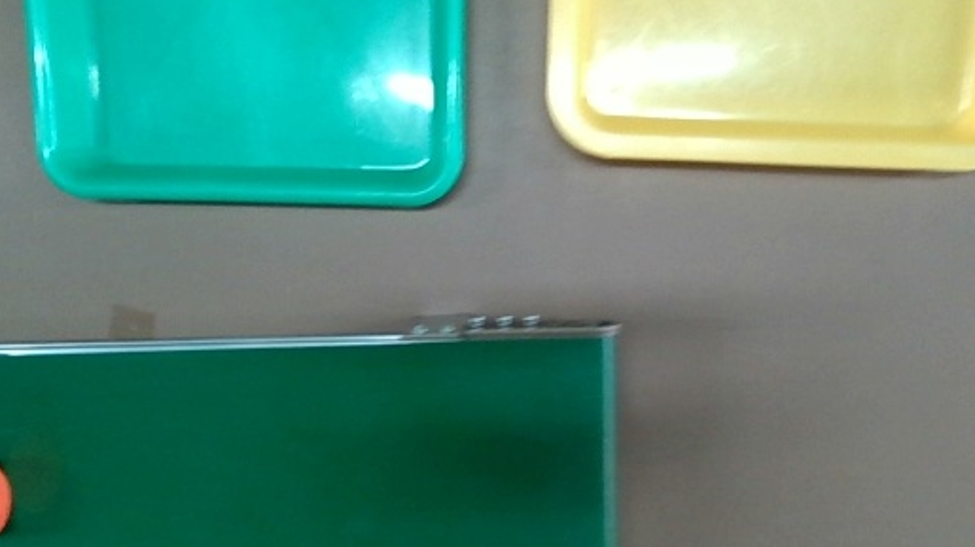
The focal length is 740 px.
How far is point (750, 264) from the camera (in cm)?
43.8
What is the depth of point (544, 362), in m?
0.388
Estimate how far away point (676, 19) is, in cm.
41.6
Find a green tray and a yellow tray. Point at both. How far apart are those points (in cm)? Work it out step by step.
Green tray: pixel (248, 19), depth ≈ 43.1 cm
Yellow tray: pixel (758, 10), depth ≈ 41.2 cm
Gap across the image ≈ 29.5 cm
Depth gap = 43.1 − 41.2 = 1.9 cm
Straight-line distance = √(gap across the image² + depth gap²) = √(29.5² + 1.9²) = 29.6 cm
